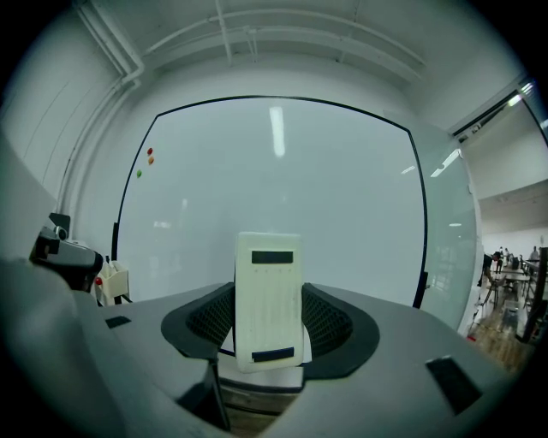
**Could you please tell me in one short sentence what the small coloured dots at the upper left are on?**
The small coloured dots are on the large whiteboard.

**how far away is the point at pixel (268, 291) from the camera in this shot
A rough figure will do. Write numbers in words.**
Eight centimetres

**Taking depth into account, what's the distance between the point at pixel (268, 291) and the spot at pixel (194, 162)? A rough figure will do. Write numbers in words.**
Forty-four centimetres

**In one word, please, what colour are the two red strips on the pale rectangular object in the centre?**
Black

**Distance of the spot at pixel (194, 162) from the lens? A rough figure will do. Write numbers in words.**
Thirty-six centimetres

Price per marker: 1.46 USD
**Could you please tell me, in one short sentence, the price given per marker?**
The price given per marker is 1.46 USD.

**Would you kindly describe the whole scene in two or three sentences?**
A wide fisheye view shows a pale rectangular object with two black strips between the dark ridged fingers of a grey gripper. Behind it is a large board with a dark frame on a light wall, with pipes running up the left side. On the right, a glass panel stands beside an opening into a room with furniture.

